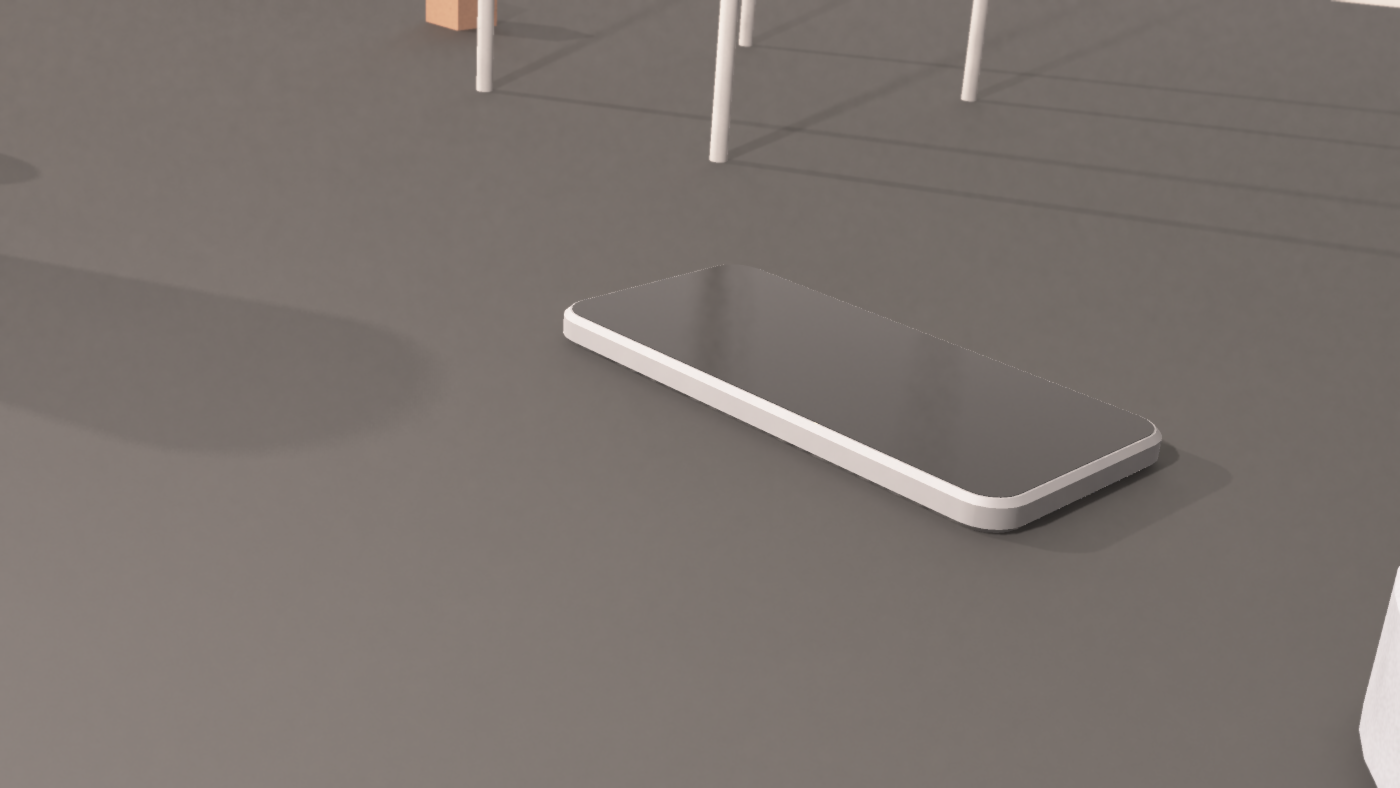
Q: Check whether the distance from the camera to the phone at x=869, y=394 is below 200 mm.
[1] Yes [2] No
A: 2
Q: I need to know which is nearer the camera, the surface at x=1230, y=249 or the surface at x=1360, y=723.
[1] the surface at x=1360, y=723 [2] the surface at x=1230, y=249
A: 1
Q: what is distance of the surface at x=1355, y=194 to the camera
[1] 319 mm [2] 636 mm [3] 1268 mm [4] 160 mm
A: 2
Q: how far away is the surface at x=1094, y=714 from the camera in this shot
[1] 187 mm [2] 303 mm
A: 2
